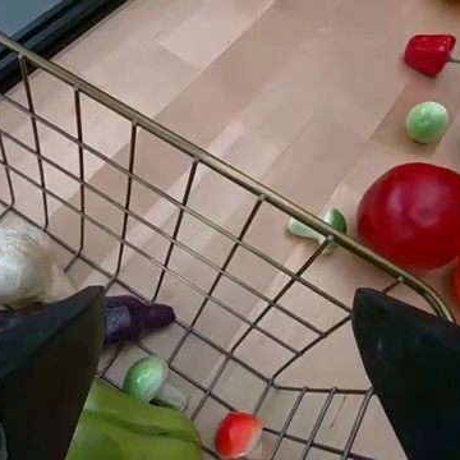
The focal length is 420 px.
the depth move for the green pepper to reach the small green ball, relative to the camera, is farther
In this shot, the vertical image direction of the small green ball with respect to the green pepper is up.
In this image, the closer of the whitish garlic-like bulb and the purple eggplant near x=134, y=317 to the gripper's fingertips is the purple eggplant.
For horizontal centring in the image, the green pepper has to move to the right.
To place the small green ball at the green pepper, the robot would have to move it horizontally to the left in the image.
